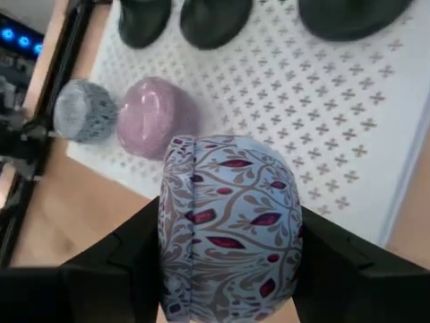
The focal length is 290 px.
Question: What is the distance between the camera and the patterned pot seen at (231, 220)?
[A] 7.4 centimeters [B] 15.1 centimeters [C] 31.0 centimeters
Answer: A

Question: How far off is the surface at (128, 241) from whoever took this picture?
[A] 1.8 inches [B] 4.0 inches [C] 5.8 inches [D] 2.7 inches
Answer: D

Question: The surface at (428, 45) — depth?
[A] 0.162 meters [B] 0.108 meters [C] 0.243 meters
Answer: A

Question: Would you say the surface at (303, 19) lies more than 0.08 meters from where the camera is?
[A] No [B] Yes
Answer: B

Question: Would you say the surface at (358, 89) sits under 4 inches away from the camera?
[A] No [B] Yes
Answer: A

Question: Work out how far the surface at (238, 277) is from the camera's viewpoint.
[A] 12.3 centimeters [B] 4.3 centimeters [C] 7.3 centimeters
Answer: C

